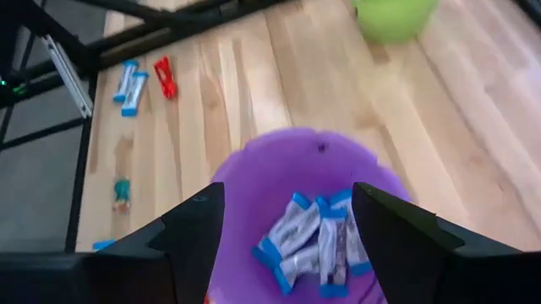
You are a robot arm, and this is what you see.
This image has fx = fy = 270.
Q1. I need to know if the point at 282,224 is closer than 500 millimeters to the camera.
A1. Yes

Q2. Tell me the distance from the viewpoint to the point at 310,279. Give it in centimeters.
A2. 30.9 centimeters or so.

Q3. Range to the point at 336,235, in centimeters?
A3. I'd say 30.7 centimeters.

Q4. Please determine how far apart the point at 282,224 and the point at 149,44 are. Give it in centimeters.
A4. Roughly 46.4 centimeters.

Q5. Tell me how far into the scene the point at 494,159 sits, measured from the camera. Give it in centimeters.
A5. Looks like 32.0 centimeters.

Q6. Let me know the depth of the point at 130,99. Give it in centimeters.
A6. The camera is 51.3 centimeters from the point at 130,99.

